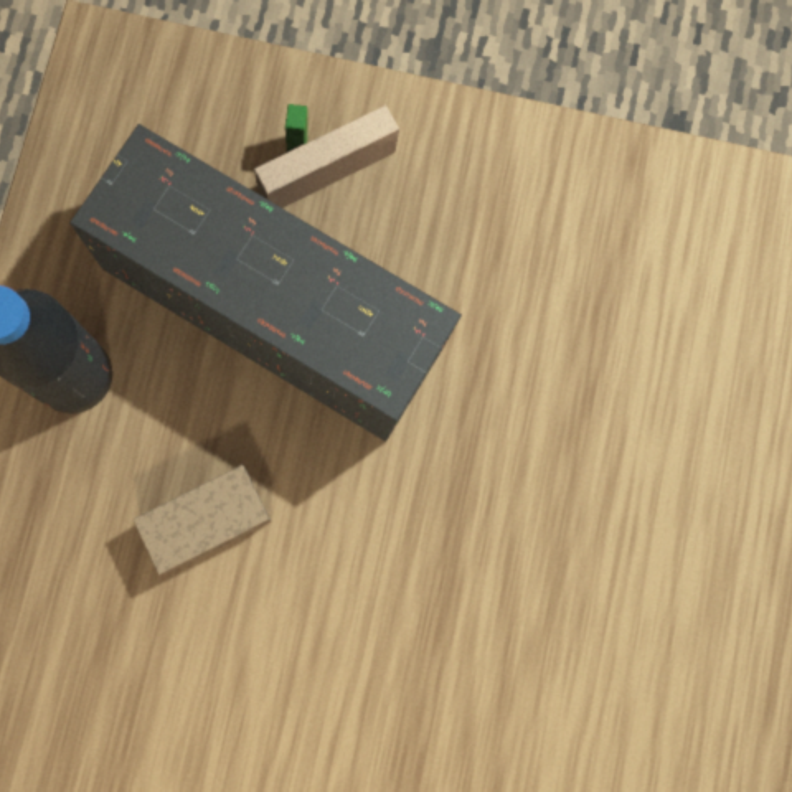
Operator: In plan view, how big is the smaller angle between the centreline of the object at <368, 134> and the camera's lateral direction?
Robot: 28 degrees.
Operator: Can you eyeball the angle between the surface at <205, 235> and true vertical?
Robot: 90 degrees.
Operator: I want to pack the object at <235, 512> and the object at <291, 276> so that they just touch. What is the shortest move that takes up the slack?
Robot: 2.7 inches.
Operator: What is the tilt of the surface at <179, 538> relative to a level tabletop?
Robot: 0 degrees.
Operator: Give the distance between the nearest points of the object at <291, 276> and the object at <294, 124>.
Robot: 2.6 inches.
